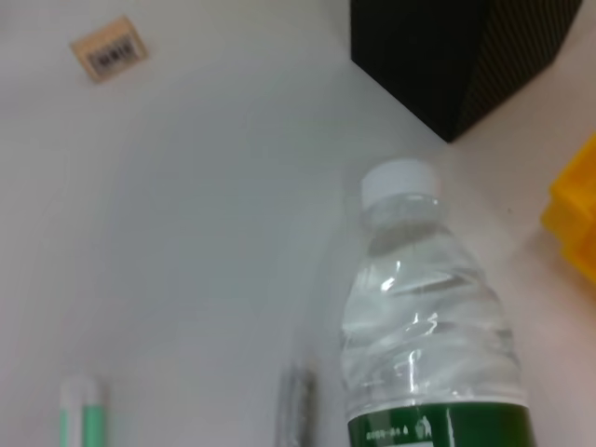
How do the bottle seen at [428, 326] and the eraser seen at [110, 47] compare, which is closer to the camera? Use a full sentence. Looking at the bottle seen at [428, 326] and the eraser seen at [110, 47], the camera sits closer to the bottle.
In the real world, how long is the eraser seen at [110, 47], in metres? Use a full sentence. At full length, the eraser seen at [110, 47] measures close to 0.032 metres.
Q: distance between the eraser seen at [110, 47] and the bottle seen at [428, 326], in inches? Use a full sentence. Measured point to point, the eraser seen at [110, 47] and the bottle seen at [428, 326] are 8.2 inches apart.
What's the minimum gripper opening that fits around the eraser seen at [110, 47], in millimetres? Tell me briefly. The width of the eraser seen at [110, 47] is 22 millimetres.
